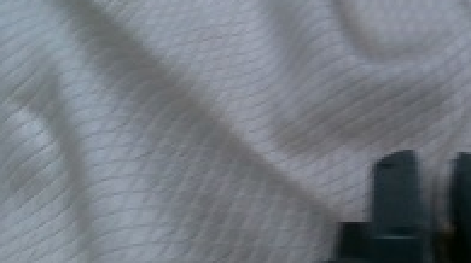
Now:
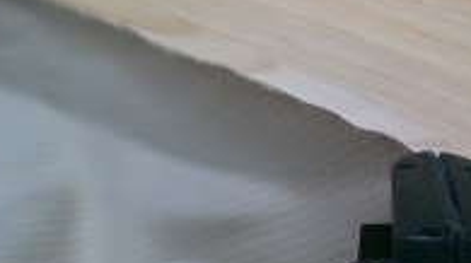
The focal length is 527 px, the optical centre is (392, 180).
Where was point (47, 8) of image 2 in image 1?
out of view
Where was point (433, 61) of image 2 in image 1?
out of view
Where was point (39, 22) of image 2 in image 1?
out of view
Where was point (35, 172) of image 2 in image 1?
out of view
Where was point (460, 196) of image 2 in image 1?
on the gripper
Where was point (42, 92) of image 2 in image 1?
out of view
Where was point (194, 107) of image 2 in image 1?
out of view
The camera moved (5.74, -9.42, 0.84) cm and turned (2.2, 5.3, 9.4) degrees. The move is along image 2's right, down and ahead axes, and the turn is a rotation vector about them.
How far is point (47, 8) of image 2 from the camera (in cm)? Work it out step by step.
In image 1: out of view, so can't triangulate
Depth by eye: about 18.6 cm
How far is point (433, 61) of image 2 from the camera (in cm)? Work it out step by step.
In image 1: out of view, so can't triangulate
Depth by eye: about 17.9 cm
